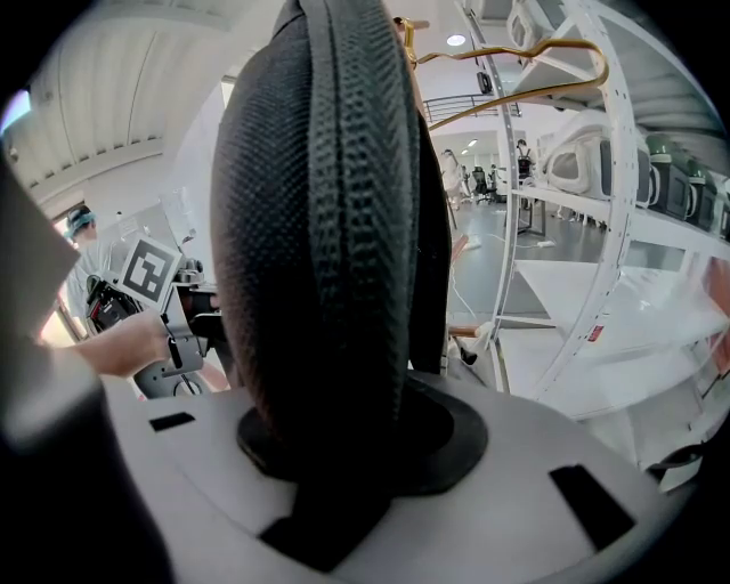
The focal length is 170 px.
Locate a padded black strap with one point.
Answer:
(324, 251)

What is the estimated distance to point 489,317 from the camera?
94.2cm

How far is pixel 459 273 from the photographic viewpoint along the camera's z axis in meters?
1.436

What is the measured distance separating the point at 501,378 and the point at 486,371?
0.402 feet

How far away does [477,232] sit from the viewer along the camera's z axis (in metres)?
2.155

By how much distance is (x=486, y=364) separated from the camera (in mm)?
887

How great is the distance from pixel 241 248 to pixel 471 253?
6.736 feet

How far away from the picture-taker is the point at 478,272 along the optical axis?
1371 millimetres

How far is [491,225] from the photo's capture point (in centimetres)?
229.2

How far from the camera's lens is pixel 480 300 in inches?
42.51

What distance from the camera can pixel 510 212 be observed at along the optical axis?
59.6 centimetres

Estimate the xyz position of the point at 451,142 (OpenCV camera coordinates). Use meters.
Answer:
(2.455, -4.155, 3.771)

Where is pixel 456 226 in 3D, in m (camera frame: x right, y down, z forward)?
(1.482, -0.975, 2.524)

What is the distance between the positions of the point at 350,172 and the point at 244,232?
0.035 meters

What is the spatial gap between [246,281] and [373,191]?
0.046 meters
